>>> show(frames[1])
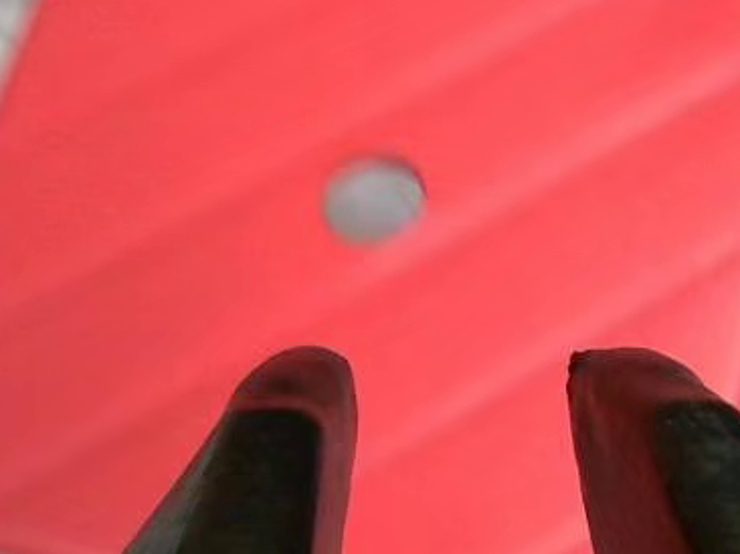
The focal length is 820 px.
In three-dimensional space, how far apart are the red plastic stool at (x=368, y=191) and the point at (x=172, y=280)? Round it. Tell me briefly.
Close to 7cm.
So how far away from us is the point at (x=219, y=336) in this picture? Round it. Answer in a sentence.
I'd estimate 25cm.
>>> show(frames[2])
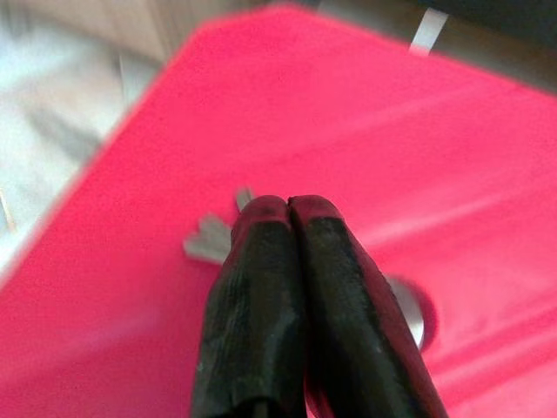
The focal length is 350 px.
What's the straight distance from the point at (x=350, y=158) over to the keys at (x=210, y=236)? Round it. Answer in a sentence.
They're about 7cm apart.
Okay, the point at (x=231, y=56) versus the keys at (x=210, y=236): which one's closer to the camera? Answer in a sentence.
The closer one is the keys at (x=210, y=236).
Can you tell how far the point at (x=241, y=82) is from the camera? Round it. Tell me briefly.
Around 17cm.
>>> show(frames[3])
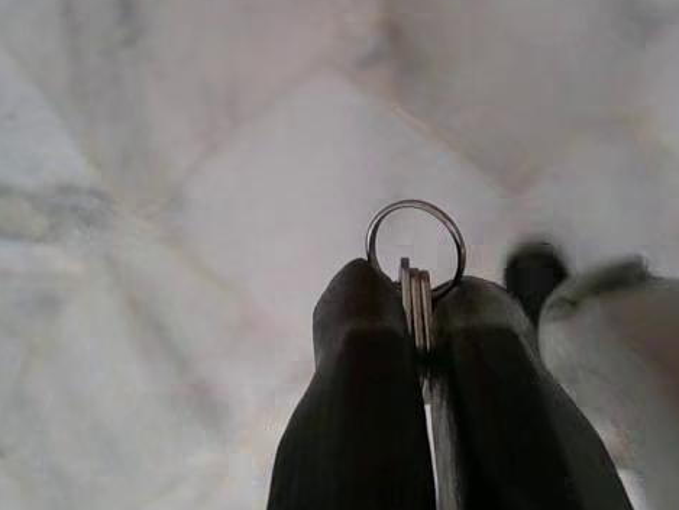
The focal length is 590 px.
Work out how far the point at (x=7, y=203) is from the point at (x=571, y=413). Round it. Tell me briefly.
Just about 87cm.
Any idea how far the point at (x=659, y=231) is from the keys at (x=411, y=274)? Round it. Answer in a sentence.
They're about 58cm apart.
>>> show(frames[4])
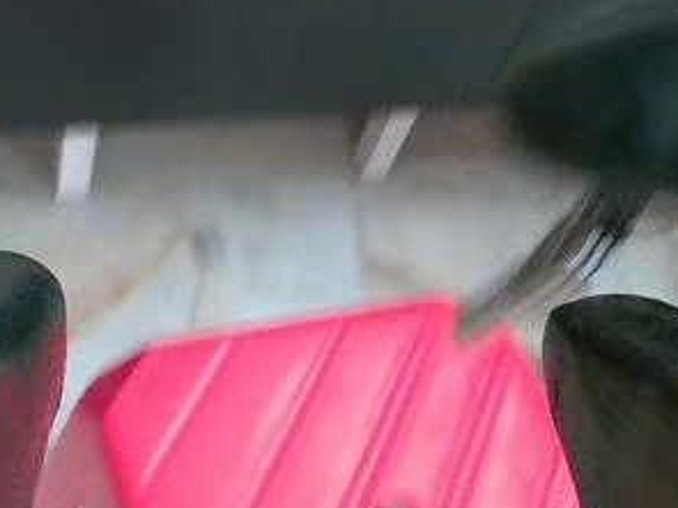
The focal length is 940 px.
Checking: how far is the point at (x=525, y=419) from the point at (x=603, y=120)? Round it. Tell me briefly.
~44cm
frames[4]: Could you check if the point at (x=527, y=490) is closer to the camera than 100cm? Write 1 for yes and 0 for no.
1
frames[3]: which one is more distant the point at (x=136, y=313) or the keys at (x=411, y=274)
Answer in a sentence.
The point at (x=136, y=313), it's more distant.
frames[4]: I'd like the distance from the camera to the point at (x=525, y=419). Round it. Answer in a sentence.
Its depth is about 55cm.
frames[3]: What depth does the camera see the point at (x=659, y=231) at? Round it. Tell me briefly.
Maybe 59cm.
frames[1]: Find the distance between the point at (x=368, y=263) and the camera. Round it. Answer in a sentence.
The camera is 26cm from the point at (x=368, y=263).
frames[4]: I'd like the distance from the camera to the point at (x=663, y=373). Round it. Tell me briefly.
Close to 8cm.
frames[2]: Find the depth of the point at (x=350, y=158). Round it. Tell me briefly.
Approximately 15cm.
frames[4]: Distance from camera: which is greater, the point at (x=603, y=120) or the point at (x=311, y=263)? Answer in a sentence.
That would be the point at (x=311, y=263).
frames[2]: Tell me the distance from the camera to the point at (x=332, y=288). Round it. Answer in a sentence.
The depth is 6cm.
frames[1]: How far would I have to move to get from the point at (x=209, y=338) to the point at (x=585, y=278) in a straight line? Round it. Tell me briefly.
12cm or so.
